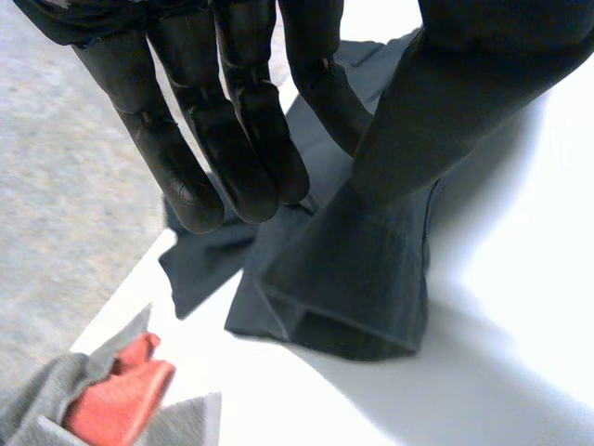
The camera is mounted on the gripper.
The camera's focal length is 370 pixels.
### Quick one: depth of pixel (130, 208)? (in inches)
26.1 inches.

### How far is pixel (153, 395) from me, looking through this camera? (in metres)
0.327 metres.

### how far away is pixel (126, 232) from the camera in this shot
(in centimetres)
66.6 centimetres.

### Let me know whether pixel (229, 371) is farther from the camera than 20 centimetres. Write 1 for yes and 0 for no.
1

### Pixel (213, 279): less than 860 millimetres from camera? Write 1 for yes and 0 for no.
1

